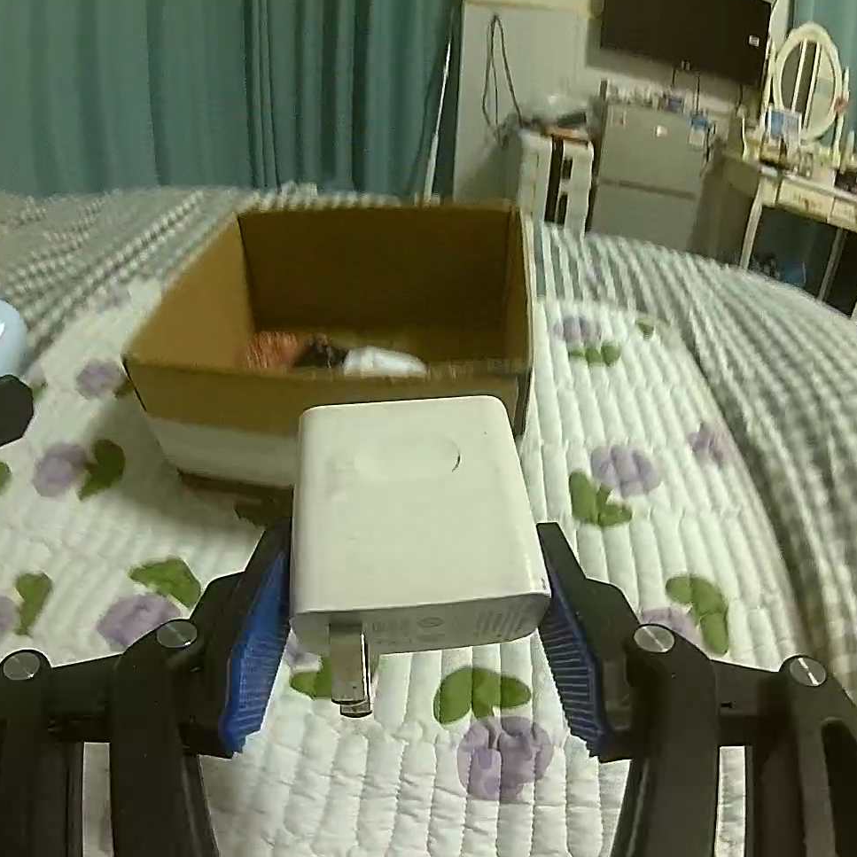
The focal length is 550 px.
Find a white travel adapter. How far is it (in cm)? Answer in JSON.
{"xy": [414, 523], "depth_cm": 10.0}
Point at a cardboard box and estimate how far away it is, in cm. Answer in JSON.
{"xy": [433, 283], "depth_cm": 42.5}
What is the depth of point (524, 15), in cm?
180.6
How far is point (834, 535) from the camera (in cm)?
24.4
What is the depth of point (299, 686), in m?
0.233
